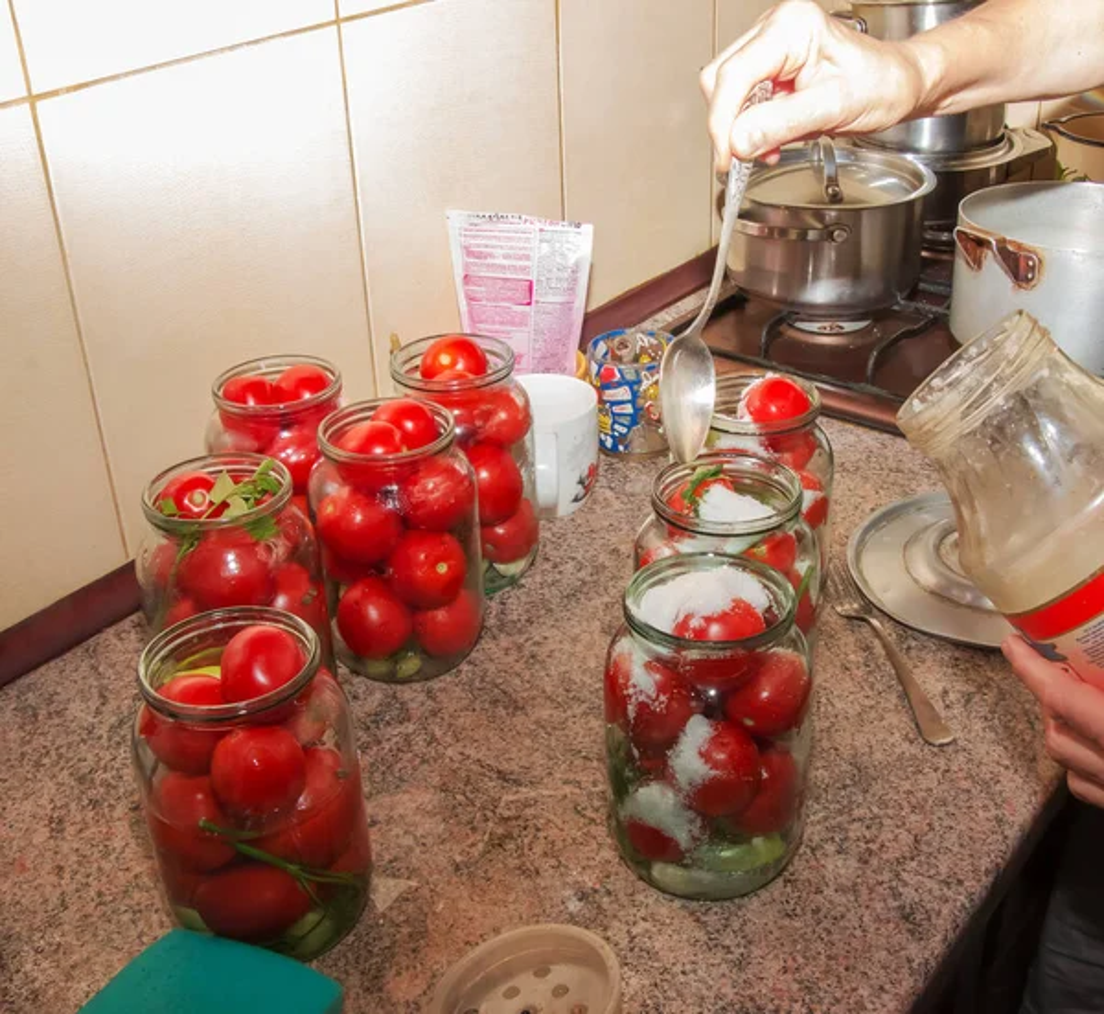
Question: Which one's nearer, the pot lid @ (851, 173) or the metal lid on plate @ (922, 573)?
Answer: the metal lid on plate

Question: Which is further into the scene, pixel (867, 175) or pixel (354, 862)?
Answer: pixel (867, 175)

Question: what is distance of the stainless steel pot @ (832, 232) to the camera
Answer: 5.0 feet

